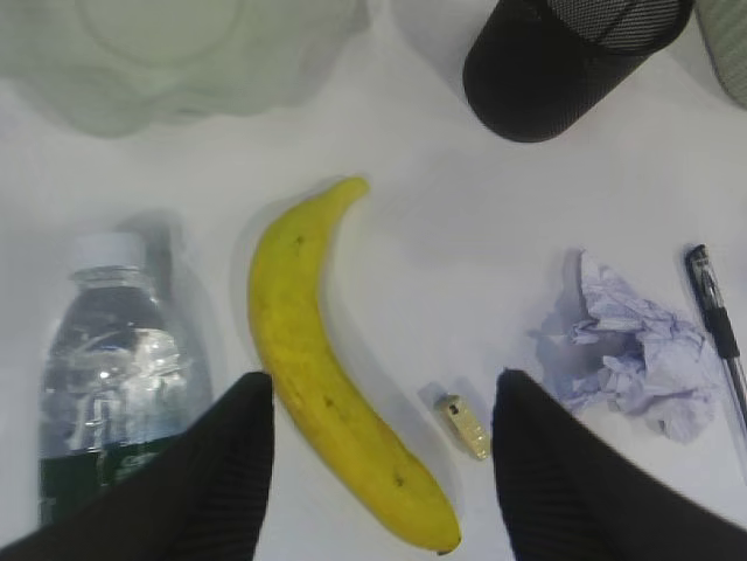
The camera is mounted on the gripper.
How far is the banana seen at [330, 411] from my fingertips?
Measured from the fingertips, the banana seen at [330, 411] is 0.148 metres away.
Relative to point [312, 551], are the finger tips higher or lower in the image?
The finger tips are higher in the image.
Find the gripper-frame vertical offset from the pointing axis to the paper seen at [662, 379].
For the arm to point straight at the paper seen at [662, 379], its up/down shift in the gripper's frame is 0.085 metres down.
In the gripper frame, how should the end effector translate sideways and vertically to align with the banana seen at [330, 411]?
To center the banana seen at [330, 411] on the tool axis, the gripper moves 0.023 metres left and 0.085 metres down.
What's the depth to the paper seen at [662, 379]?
The z-distance from the camera to the paper seen at [662, 379] is 0.288 metres.
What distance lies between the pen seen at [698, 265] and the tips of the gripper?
Distance from the claw tips to the pen seen at [698, 265] is estimated at 0.294 metres.
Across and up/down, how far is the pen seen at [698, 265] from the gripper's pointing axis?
The sideways and vertical offset from the gripper's axis to the pen seen at [698, 265] is 0.188 metres right and 0.052 metres down.
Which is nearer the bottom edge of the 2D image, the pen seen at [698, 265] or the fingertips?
The fingertips are closer to the bottom edge than the pen seen at [698, 265].
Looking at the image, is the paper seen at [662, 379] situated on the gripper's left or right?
Relative to the end effector, the paper seen at [662, 379] falls on the right.
